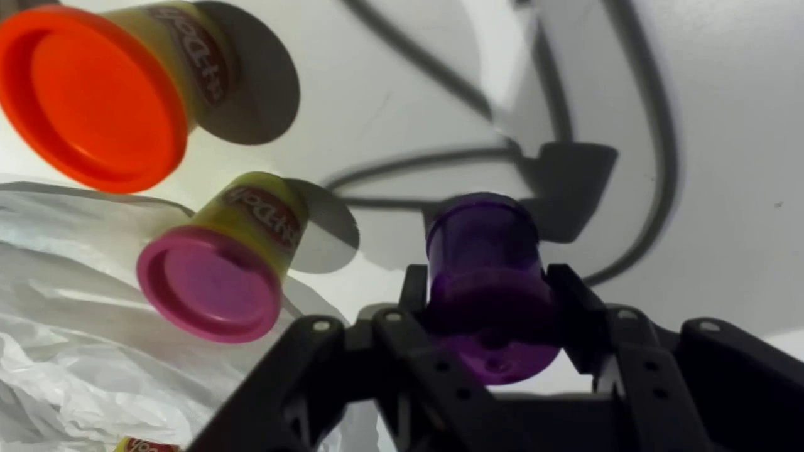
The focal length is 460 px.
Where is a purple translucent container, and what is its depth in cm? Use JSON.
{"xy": [492, 305], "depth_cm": 14.3}
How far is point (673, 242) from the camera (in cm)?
18.5
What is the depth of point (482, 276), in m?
0.145
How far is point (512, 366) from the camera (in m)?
0.149
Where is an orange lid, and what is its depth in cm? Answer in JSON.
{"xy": [90, 101], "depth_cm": 12.7}
